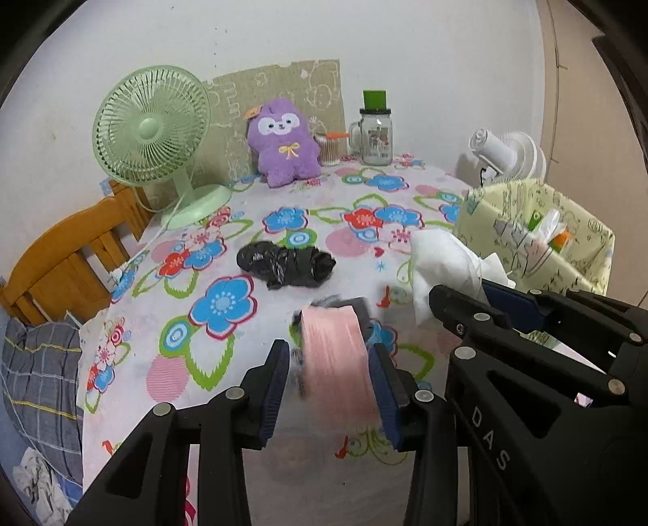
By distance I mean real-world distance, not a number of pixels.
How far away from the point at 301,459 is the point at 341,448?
0.099ft

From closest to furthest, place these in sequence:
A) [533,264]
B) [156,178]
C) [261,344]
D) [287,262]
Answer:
[533,264] → [261,344] → [287,262] → [156,178]

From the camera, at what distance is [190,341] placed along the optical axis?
0.23 meters

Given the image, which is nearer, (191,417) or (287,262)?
(191,417)

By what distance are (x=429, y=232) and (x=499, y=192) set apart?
6.19 inches

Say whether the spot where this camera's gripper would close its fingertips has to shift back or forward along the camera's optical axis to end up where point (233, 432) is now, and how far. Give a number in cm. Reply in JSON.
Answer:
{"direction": "back", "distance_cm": 7.0}

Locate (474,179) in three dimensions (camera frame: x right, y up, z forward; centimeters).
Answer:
(60.1, 42.5, 82.5)

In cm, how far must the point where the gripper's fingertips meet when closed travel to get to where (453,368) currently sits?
7.6

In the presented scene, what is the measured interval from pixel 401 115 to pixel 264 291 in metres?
0.66

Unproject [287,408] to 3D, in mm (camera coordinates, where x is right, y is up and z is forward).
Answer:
(-31, -99, 177)

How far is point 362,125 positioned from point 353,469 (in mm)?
596

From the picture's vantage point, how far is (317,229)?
0.35m

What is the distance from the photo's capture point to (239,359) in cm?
21.2

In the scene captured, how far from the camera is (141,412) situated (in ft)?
0.55

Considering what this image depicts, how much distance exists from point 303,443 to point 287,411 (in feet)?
0.10

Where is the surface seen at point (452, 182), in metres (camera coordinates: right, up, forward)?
(0.268, 0.213, 0.450)

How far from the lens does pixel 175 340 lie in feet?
0.76

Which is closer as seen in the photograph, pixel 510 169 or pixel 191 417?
pixel 191 417

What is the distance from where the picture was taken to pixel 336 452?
14.9 cm

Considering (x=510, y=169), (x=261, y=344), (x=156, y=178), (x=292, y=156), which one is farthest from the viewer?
(x=510, y=169)

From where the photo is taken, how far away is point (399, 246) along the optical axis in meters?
0.30

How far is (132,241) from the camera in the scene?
0.54 m

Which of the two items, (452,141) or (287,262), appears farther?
(452,141)

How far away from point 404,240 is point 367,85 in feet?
1.68

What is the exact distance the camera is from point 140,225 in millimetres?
498

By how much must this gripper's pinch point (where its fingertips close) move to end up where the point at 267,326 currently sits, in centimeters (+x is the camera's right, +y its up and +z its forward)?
(-5.8, -0.8, 10.7)

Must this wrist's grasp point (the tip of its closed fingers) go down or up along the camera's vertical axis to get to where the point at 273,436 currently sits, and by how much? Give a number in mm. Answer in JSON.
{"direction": "down", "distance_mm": 82}
